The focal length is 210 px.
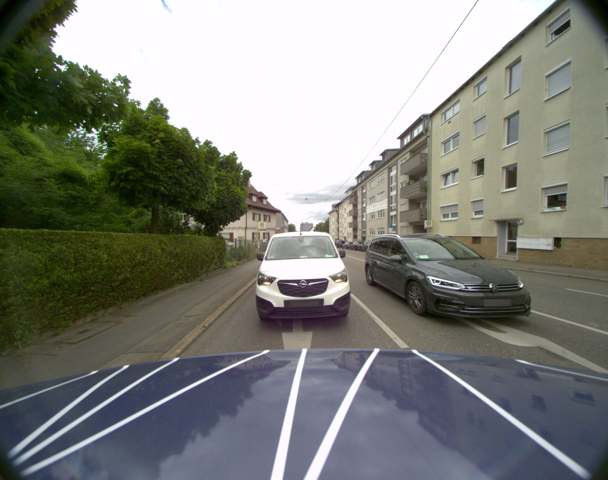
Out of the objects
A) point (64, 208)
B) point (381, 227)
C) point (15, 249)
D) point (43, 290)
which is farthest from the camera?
point (381, 227)

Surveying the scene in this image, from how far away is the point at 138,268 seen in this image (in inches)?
190

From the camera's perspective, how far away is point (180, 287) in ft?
22.4

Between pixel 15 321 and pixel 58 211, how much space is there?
24.3 feet

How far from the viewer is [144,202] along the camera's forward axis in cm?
528

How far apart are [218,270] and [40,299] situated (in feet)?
23.6

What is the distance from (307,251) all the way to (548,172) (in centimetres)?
1405

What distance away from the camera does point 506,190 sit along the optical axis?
44.2ft

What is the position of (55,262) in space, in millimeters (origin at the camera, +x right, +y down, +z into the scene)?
(-3792, 303, 3241)

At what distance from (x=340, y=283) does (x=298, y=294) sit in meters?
0.80

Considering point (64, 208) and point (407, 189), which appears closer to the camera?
point (64, 208)

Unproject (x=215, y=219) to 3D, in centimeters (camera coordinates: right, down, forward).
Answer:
(-398, -100, 946)

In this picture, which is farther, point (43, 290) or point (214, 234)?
point (214, 234)

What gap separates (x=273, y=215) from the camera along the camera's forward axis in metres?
36.6

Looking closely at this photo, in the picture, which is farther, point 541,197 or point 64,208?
point 541,197

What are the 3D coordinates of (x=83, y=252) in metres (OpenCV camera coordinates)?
(-3.87, 0.18, 3.72)

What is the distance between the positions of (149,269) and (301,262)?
3.72 m

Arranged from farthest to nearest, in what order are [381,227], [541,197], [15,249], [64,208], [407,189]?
1. [381,227]
2. [407,189]
3. [541,197]
4. [64,208]
5. [15,249]

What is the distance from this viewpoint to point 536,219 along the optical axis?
11.7 metres

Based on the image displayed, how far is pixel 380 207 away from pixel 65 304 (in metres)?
34.9

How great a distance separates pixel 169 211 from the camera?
6.11 meters

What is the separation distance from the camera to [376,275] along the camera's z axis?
6221 mm

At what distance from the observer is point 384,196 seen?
1278 inches
